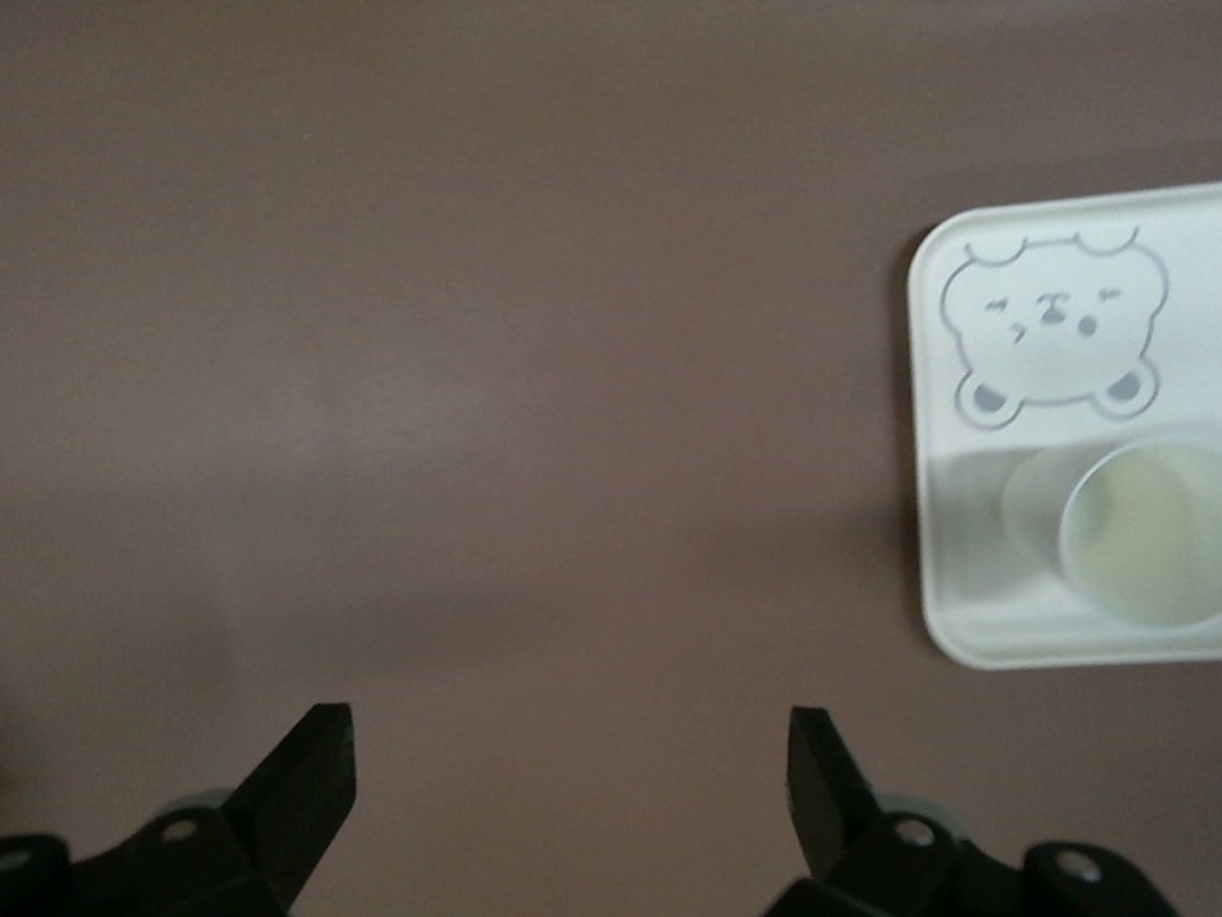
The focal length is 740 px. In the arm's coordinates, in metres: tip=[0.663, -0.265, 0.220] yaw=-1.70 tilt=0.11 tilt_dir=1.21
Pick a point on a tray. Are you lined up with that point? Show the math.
Tray: pixel (930, 574)
Where the gripper would land: (643, 557)
Offset right in the picture ~ 0.143 m
Offset up in the picture ~ -0.007 m
Picture right, in the arm's axes = (cos(yaw), sin(yaw)) = (cos(-1.70), sin(-1.70)) = (-0.129, -0.992)
Picture up, in the arm's axes = (-sin(yaw), cos(yaw)) = (0.992, -0.129)
Move = offset right * picture right + offset up * picture up = 0.143 * (-0.129, -0.992) + (-0.007) * (0.992, -0.129) = (-0.025, -0.141) m
New position = tip + move = (0.663, -0.265) + (-0.025, -0.141) = (0.638, -0.406) m
Length of the move = sqrt((-0.025)**2 + (-0.141)**2) = 0.143 m
Lined up (within 0.02 m)? 0.143 >= 0.02, so no
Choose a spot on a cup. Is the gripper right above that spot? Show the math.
Cup: pixel (1135, 537)
Where the gripper would land: (643, 557)
Offset right in the picture ~ 0.241 m
Offset up in the picture ~ 0.011 m
Picture right, in the arm's axes = (cos(yaw), sin(yaw)) = (cos(-1.70), sin(-1.70)) = (-0.129, -0.992)
Picture up, in the arm's axes = (-sin(yaw), cos(yaw)) = (0.992, -0.129)
Move = offset right * picture right + offset up * picture up = 0.241 * (-0.129, -0.992) + 0.011 * (0.992, -0.129) = (-0.020, -0.240) m
New position = tip + move = (0.663, -0.265) + (-0.020, -0.240) = (0.643, -0.505) m
Length of the move = sqrt((-0.020)**2 + (-0.240)**2) = 0.241 m
Lined up (within 0.02 m)? 0.241 >= 0.02, so no
